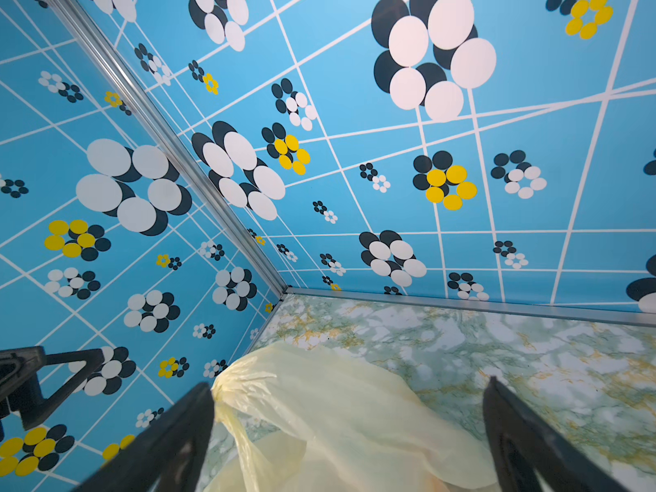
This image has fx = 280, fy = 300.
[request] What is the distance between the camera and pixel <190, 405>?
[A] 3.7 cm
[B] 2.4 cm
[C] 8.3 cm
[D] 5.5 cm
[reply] C
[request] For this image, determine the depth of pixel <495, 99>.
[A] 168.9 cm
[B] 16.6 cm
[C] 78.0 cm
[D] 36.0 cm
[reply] D
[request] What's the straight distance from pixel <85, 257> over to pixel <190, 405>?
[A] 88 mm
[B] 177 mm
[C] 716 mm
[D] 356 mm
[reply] C
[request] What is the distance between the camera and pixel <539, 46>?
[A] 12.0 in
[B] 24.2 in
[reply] A
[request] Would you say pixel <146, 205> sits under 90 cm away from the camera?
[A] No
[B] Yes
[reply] B
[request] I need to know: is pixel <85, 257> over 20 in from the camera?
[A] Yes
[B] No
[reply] A
